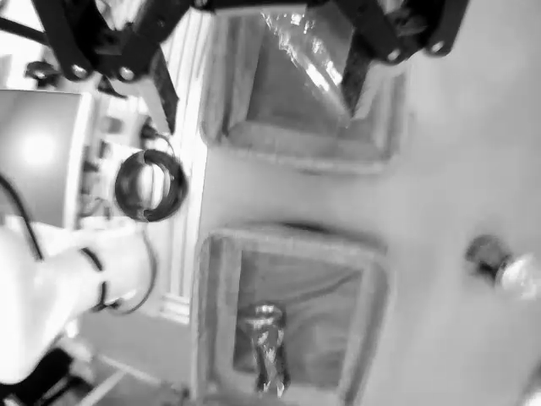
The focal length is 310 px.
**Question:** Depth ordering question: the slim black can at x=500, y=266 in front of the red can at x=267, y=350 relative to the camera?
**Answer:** Yep.

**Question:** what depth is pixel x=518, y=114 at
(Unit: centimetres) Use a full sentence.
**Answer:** In camera coordinates, pixel x=518, y=114 has a depth of 31 cm.

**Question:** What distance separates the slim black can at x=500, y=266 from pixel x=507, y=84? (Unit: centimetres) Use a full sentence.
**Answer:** The vector from the slim black can at x=500, y=266 to pixel x=507, y=84 has a length of 25 cm.

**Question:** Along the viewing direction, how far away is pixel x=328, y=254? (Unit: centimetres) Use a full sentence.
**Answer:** In camera coordinates, pixel x=328, y=254 has a depth of 38 cm.

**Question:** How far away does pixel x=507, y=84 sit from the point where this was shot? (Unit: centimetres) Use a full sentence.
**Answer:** In this image, the depth of pixel x=507, y=84 is roughly 31 cm.

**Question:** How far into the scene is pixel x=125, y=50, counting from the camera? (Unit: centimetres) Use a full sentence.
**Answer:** Judging by eye, pixel x=125, y=50 is 8 cm from the camera.

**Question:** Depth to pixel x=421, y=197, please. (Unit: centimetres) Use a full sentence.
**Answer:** The distance from the camera to pixel x=421, y=197 comes out to 36 cm.

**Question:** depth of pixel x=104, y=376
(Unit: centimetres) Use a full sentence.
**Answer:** Along the camera's viewing axis, pixel x=104, y=376 is 157 cm out.

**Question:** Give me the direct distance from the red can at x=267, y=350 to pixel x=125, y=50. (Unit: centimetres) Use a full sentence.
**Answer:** The red can at x=267, y=350 and pixel x=125, y=50 sit about 38 cm from each other.

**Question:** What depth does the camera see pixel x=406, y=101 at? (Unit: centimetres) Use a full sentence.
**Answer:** The camera sees pixel x=406, y=101 at a depth of 26 cm.

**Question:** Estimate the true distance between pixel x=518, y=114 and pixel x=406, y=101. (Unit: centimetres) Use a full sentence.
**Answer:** A straight line from pixel x=518, y=114 to pixel x=406, y=101 would be 22 cm long.

